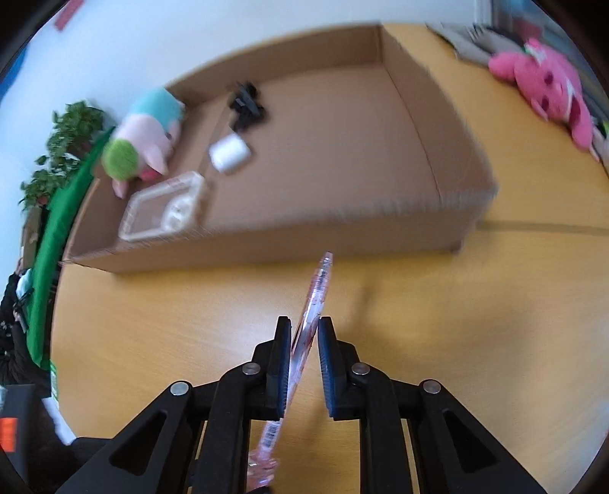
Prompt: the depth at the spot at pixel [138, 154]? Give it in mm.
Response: 240 mm

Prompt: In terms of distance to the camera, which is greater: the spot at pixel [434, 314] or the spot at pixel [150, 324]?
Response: the spot at pixel [150, 324]

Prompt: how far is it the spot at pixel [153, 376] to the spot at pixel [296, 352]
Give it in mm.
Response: 185 mm

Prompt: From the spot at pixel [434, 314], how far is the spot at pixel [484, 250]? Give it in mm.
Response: 69 mm

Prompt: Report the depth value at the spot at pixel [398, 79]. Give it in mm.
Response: 195 mm

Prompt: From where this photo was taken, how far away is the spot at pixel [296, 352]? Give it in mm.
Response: 113 mm

